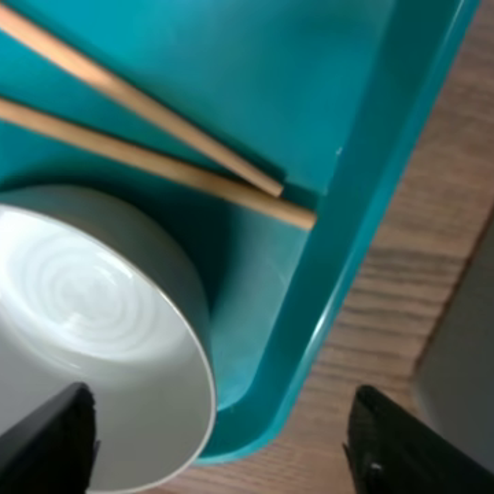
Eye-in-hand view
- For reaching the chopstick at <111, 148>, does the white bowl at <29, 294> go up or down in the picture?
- up
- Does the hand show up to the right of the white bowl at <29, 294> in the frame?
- yes
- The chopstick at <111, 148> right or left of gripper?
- left
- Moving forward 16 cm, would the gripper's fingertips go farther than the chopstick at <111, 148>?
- yes
